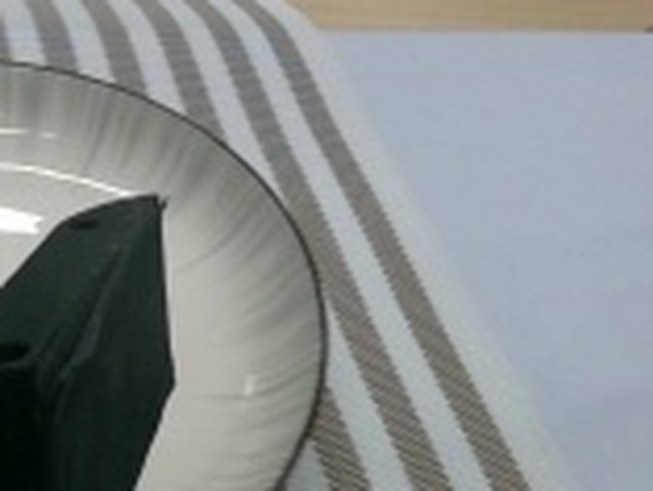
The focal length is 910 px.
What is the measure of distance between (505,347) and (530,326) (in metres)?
0.014

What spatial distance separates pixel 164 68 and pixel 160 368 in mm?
266

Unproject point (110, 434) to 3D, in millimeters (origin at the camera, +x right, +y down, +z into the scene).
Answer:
(-19, 17, 83)

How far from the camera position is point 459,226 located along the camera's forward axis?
0.326 m

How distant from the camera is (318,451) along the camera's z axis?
0.821 feet

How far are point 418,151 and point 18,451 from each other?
29.0 cm

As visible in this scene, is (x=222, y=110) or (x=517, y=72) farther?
(x=517, y=72)

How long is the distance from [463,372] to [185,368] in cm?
8.5

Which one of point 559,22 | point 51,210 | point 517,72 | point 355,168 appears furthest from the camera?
point 559,22

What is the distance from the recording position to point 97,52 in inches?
13.55

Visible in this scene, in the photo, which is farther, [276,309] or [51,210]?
[51,210]

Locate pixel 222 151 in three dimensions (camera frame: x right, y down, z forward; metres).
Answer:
(-0.031, -0.029, 0.275)

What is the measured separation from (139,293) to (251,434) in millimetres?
145

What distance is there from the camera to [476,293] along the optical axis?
0.305m

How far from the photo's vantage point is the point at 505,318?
300 mm

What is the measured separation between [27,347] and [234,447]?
0.163 meters

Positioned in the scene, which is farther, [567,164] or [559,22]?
[559,22]

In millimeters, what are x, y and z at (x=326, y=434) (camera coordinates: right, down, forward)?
(0, 52, 254)

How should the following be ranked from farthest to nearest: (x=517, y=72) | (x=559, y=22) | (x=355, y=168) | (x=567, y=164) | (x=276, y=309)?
(x=559, y=22)
(x=517, y=72)
(x=567, y=164)
(x=355, y=168)
(x=276, y=309)

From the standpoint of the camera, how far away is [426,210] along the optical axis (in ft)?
1.074

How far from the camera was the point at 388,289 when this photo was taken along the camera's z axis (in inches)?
11.68

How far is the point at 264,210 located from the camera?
10.49 inches

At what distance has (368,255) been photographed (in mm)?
305
